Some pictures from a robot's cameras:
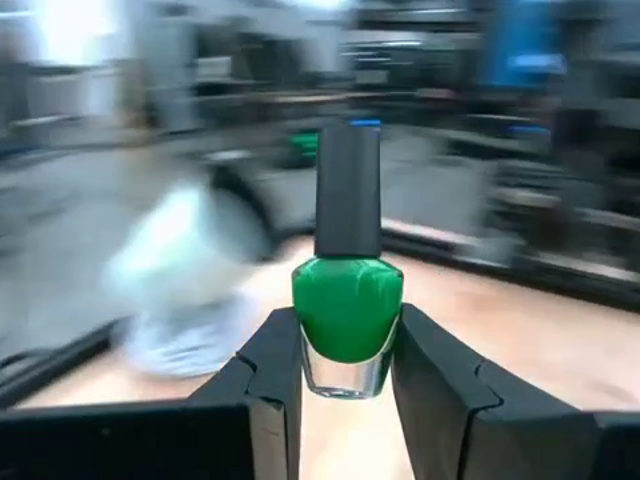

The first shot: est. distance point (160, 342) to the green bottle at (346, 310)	36.2 centimeters
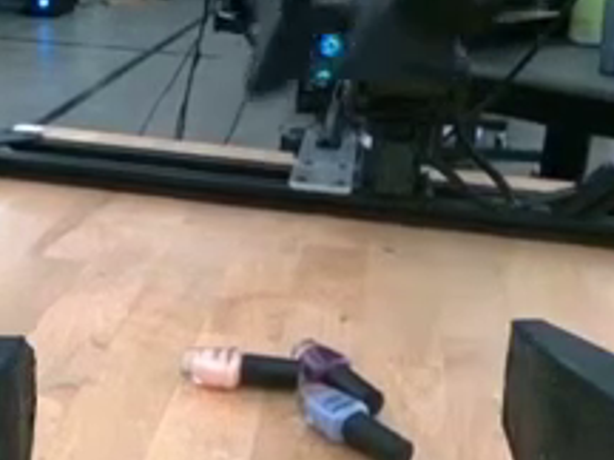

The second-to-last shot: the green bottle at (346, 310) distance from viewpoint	9.3 centimeters
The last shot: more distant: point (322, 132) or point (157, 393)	Point (322, 132)
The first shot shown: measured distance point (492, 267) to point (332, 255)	65.6 centimeters
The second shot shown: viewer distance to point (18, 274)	58.9 centimeters
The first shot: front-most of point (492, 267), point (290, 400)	Point (290, 400)
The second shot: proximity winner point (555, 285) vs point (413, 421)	Point (413, 421)
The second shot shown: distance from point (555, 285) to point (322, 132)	29.0 centimeters
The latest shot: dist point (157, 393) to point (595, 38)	95.9 centimeters
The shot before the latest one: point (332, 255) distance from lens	9.6 centimeters
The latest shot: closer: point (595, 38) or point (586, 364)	Point (586, 364)
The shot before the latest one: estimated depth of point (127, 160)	396.4 centimeters
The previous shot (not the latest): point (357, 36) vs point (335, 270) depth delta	415.3 centimeters
